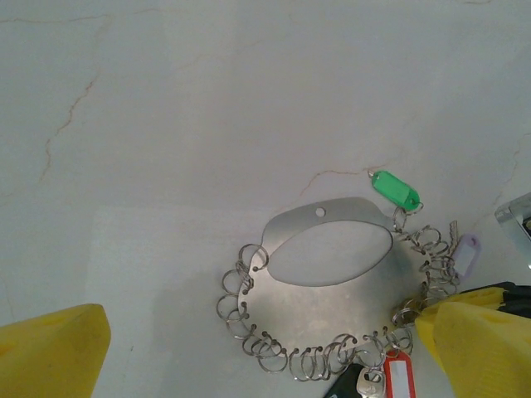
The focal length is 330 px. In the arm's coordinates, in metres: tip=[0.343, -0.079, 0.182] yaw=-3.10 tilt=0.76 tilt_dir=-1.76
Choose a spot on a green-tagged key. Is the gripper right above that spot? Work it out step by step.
Green-tagged key: at (395, 189)
Spot straight below the gripper: (227, 305)
Gap right in the picture ≈ 0.149 m
Gap up in the picture ≈ 0.097 m
Picture right, in the arm's axes = (cos(yaw), sin(yaw)) = (cos(-3.10), sin(-3.10)) = (-0.999, -0.042)
Picture up, in the arm's axes = (-sin(yaw), cos(yaw)) = (0.042, -0.999)
Move = gap right × picture right + gap up × picture up = 0.149 × (-0.999, -0.042) + 0.097 × (0.042, -0.999) = (-0.145, -0.103) m
New position = tip + move = (0.343, -0.079) + (-0.145, -0.103) = (0.198, -0.182) m
Distance to move = √((-0.145)² + (-0.103)²) = 0.178 m
Lined up (within 0.02 m)? 0.178 ≥ 0.02, so no
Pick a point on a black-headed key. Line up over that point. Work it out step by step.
Black-headed key: at (348, 385)
Spot straight below the gripper: (227, 305)
Gap right in the picture ≈ 0.095 m
Gap up in the picture ≈ -0.062 m
Picture right, in the arm's axes = (cos(yaw), sin(yaw)) = (cos(-3.10), sin(-3.10)) = (-0.999, -0.042)
Picture up, in the arm's axes = (-sin(yaw), cos(yaw)) = (0.042, -0.999)
Move = gap right × picture right + gap up × picture up = 0.095 × (-0.999, -0.042) + (-0.062) × (0.042, -0.999) = (-0.098, 0.058) m
New position = tip + move = (0.343, -0.079) + (-0.098, 0.058) = (0.245, -0.021) m
Distance to move = √((-0.098)² + 0.058²) = 0.114 m
Lined up before the move (within 0.02 m)? 0.114 ≥ 0.02, so no
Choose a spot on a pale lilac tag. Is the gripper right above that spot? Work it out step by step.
Pale lilac tag: at (467, 249)
Spot straight below the gripper: (227, 305)
Gap right in the picture ≈ 0.220 m
Gap up in the picture ≈ 0.045 m
Picture right, in the arm's axes = (cos(yaw), sin(yaw)) = (cos(-3.10), sin(-3.10)) = (-0.999, -0.042)
Picture up, in the arm's axes = (-sin(yaw), cos(yaw)) = (0.042, -0.999)
Move = gap right × picture right + gap up × picture up = 0.220 × (-0.999, -0.042) + 0.045 × (0.042, -0.999) = (-0.218, -0.054) m
New position = tip + move = (0.343, -0.079) + (-0.218, -0.054) = (0.125, -0.133) m
Distance to move = √((-0.218)² + (-0.054)²) = 0.225 m
Lined up (within 0.02 m)? 0.225 ≥ 0.02, so no
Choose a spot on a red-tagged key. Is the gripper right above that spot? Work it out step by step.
Red-tagged key: at (398, 377)
Spot straight below the gripper: (227, 305)
Gap right in the picture ≈ 0.137 m
Gap up in the picture ≈ -0.059 m
Picture right, in the arm's axes = (cos(yaw), sin(yaw)) = (cos(-3.10), sin(-3.10)) = (-0.999, -0.042)
Picture up, in the arm's axes = (-sin(yaw), cos(yaw)) = (0.042, -0.999)
Move = gap right × picture right + gap up × picture up = 0.137 × (-0.999, -0.042) + (-0.059) × (0.042, -0.999) = (-0.139, 0.053) m
New position = tip + move = (0.343, -0.079) + (-0.139, 0.053) = (0.204, -0.026) m
Distance to move = √((-0.139)² + 0.053²) = 0.149 m
Lined up (within 0.02 m)? 0.149 ≥ 0.02, so no
